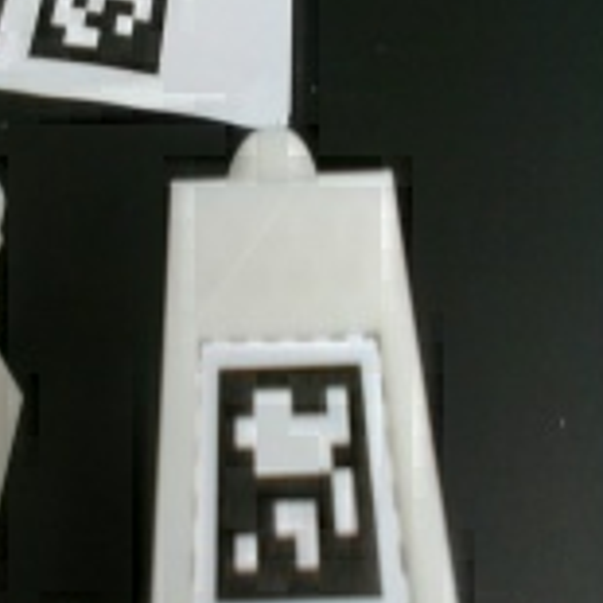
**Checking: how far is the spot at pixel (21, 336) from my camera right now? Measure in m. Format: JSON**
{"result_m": 0.179}

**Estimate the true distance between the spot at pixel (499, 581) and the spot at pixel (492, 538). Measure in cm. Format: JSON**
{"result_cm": 0.7}

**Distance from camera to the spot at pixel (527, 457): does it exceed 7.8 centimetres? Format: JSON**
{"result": true}

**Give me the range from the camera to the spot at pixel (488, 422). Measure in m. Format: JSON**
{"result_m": 0.188}

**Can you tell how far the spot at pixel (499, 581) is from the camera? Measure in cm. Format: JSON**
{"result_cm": 16.9}

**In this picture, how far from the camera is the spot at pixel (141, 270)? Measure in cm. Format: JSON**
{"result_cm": 19.4}

